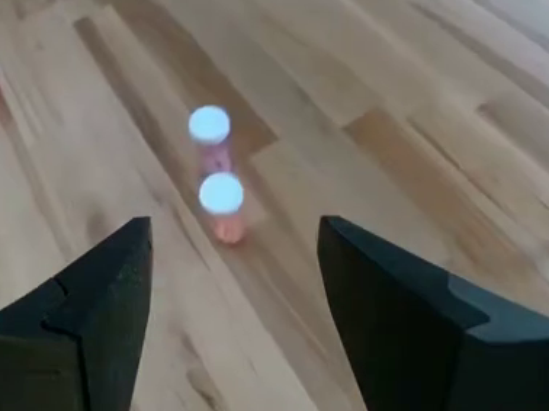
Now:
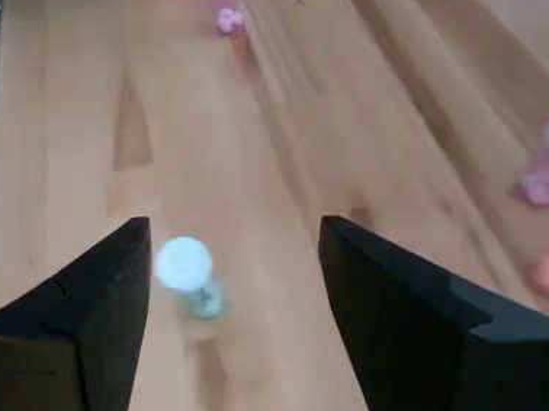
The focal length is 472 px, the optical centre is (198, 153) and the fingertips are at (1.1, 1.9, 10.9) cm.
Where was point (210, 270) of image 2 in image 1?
out of view
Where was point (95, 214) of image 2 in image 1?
out of view
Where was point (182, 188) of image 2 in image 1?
out of view
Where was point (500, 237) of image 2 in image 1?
[194, 211]
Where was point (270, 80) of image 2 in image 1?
[20, 120]
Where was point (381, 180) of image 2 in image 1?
[111, 188]
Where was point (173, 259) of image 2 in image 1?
out of view
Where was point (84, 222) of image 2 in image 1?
out of view
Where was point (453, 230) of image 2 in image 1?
[164, 214]
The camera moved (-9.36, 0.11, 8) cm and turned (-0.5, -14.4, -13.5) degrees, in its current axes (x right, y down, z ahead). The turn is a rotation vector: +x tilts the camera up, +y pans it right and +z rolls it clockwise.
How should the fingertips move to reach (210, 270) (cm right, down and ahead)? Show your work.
Match in image 1: out of view, so can't triangulate
Depth ≈ 22.3 cm
Right of the camera = (x − centre x) × depth ÷ focal length = (210 − 198) × 22.3 ÷ 472 = 0.6 cm
Down from the camera = (y − centre y) × depth ÷ focal length = (270 − 153) × 22.3 ÷ 472 = 5.5 cm
From the fingertips = (right, down, depth) − fingertips = (0.6, 5.5, 22.3) − (1.1, 1.9, 10.9) = (-0.5, 3.6, 11.4) cm
If I closed now, would that point be between the fingertips? no
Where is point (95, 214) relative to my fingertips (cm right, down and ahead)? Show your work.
Match in image 1: out of view, so can't triangulate
Depth ≈ 32.3 cm
Right of the camera = (x − centre x) × depth ÷ focal length = (95 − 198) × 32.3 ÷ 472 = -7.0 cm
Down from the camera = (y − centre y) × depth ÷ focal length = (214 − 153) × 32.3 ÷ 472 = 4.2 cm
From the fingertips = (right, down, depth) − fingertips = (-7.0, 4.2, 32.3) − (1.1, 1.9, 10.9) = (-8.1, 2.3, 21.4) cm
If I closed now, would that point be between the fingertips? no
